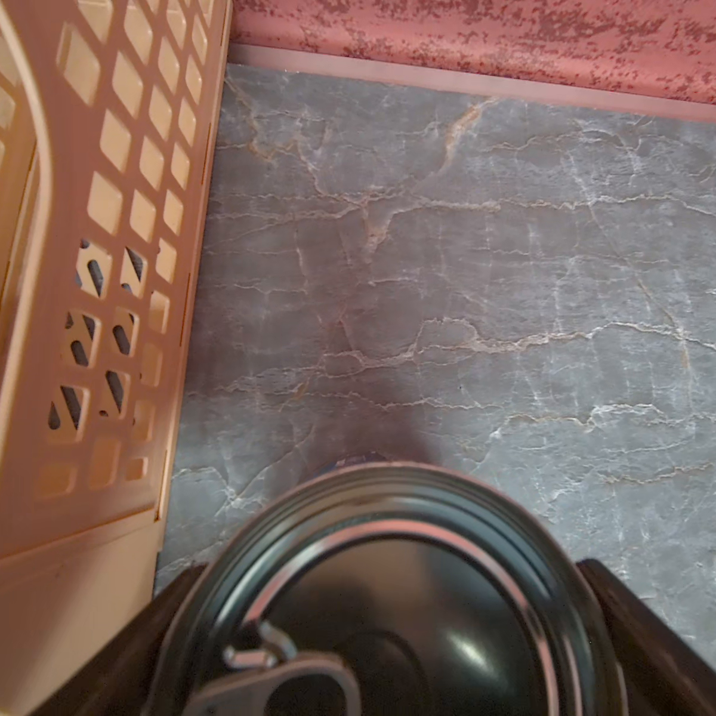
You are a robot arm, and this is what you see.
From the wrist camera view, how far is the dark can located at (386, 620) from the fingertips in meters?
0.018 m.
